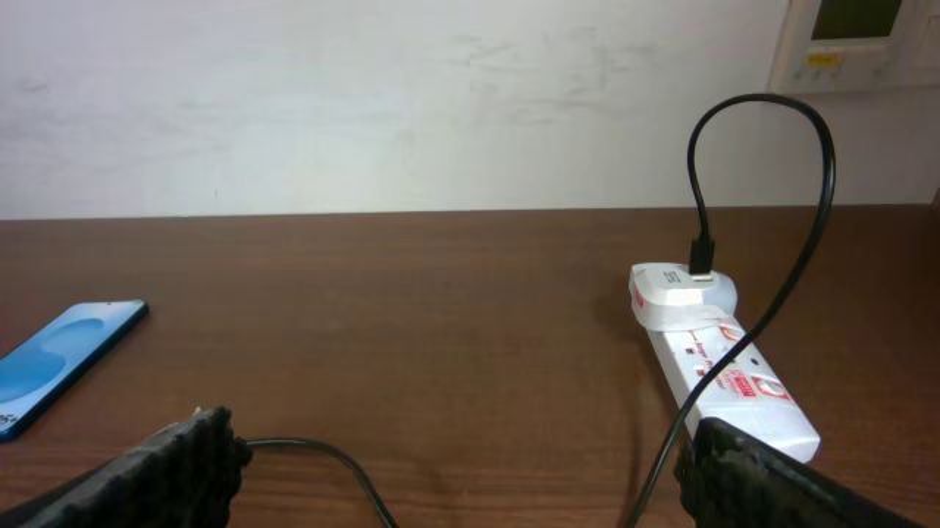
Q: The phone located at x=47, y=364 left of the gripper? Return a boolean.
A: true
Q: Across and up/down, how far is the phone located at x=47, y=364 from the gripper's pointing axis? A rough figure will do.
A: left: 33 centimetres, down: 16 centimetres
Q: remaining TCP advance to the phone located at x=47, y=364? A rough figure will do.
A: roughly 23 centimetres
